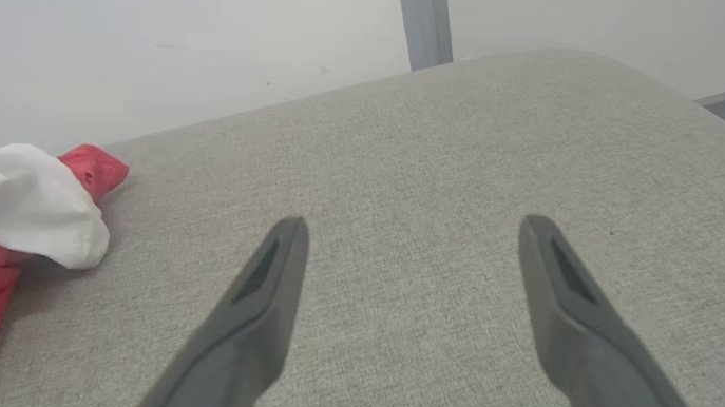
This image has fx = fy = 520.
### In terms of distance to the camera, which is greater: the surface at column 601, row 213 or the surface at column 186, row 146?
The surface at column 186, row 146

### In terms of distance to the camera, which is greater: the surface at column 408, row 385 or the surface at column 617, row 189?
The surface at column 617, row 189

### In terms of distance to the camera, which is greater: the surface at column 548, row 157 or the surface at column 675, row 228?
The surface at column 548, row 157

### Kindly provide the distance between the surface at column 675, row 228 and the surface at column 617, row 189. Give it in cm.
About 4 centimeters

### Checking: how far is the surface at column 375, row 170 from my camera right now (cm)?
About 31 centimeters

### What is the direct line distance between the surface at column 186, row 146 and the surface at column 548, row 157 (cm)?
About 25 centimeters

